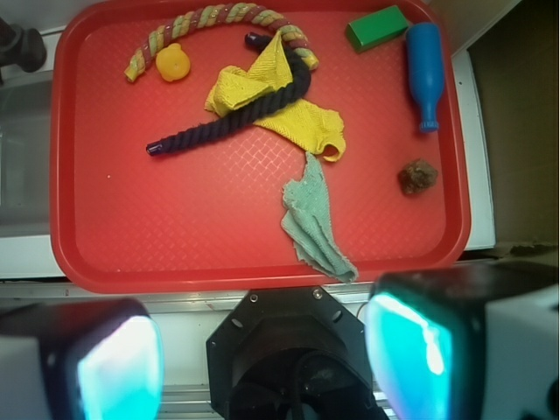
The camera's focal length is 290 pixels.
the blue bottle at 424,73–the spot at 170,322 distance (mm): 346
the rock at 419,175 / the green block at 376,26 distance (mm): 163
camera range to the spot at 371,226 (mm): 285
